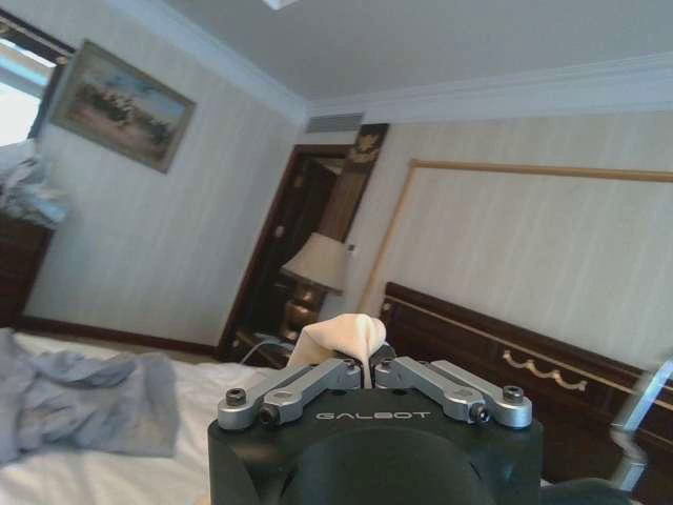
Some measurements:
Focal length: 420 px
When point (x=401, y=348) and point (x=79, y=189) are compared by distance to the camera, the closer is point (x=401, y=348).
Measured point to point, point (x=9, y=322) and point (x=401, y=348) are 2.25 m apart.
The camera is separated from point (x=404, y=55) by 2.47 m.
